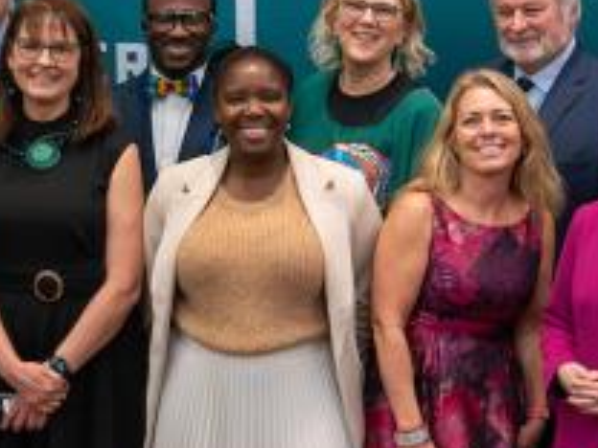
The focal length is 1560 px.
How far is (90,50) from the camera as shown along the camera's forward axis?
3241mm

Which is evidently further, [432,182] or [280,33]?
[280,33]

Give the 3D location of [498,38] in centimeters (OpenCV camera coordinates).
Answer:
(49, -46, 392)

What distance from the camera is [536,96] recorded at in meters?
3.61

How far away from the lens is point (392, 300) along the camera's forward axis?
3.10 meters

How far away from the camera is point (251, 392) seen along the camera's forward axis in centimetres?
308

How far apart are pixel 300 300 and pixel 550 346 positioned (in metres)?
0.50

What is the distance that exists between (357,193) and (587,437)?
0.66 meters

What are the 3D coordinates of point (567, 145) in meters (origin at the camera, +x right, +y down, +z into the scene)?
(0.59, -0.17, 3.53)

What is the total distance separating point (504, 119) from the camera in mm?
3059

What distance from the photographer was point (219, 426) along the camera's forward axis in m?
3.09

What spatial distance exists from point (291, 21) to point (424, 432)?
4.84 feet

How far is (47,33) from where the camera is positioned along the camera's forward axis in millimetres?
3171

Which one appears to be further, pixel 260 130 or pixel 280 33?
pixel 280 33

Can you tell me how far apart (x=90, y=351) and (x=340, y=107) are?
2.58 feet

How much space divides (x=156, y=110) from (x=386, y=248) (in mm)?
739

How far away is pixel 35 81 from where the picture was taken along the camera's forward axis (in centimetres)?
318

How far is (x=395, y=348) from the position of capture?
309 centimetres

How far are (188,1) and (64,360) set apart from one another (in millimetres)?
838

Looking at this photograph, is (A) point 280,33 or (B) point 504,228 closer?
(B) point 504,228

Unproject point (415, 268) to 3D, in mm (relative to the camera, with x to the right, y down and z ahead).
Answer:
(227, 88, 3081)
